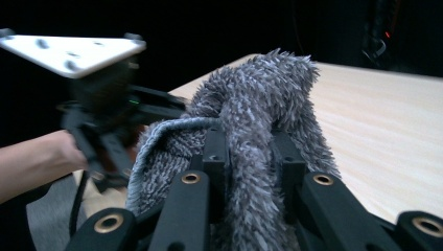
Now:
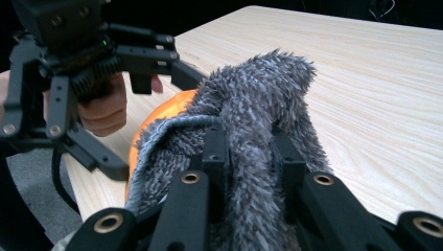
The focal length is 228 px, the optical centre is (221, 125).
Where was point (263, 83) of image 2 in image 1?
moved
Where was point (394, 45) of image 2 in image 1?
[391, 93]
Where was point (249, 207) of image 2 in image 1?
moved
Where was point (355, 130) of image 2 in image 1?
[364, 179]
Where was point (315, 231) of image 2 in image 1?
on the gripper
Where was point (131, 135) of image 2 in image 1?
hidden
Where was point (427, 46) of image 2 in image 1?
[421, 95]
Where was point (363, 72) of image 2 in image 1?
[365, 120]
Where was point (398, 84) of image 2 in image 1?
[399, 132]
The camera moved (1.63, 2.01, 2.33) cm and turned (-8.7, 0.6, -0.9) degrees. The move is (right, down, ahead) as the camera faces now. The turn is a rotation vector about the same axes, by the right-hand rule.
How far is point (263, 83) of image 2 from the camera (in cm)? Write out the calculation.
In image 1: it moved, so can't triangulate
Estimated depth ≈ 9.2 cm
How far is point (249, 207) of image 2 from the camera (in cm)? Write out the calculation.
In image 1: it moved, so can't triangulate
Estimated depth ≈ 7.1 cm
